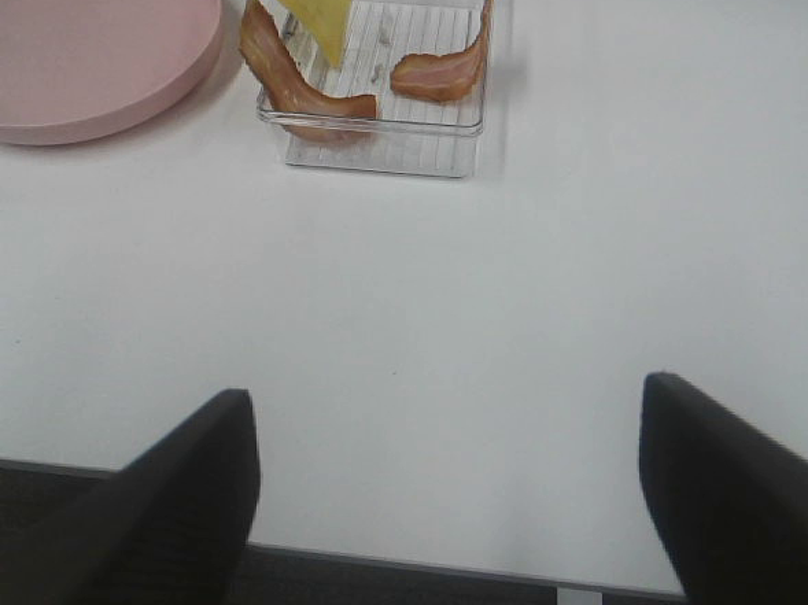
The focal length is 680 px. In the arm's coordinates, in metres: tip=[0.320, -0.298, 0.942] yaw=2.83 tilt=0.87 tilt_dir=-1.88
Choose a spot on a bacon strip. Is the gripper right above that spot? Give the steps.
Bacon strip: pixel (434, 77)
Spot straight below the gripper: (423, 551)
Gap right in the picture ≈ 0.006 m
Gap up in the picture ≈ 0.292 m
Picture right, in the arm's axes = (cos(yaw), sin(yaw)) = (cos(2.83), sin(2.83)) = (-0.952, 0.307)
Picture up, in the arm's axes = (-sin(yaw), cos(yaw)) = (-0.307, -0.952)
Move = gap right * picture right + gap up * picture up = 0.006 * (-0.952, 0.307) + 0.292 * (-0.307, -0.952) = (-0.095, -0.276) m
New position = tip + move = (0.320, -0.298) + (-0.095, -0.276) = (0.225, -0.574) m
Distance to move = sqrt((-0.095)^2 + (-0.276)^2) = 0.292 m
Lined up (within 0.02 m)? 0.292 >= 0.02, so no
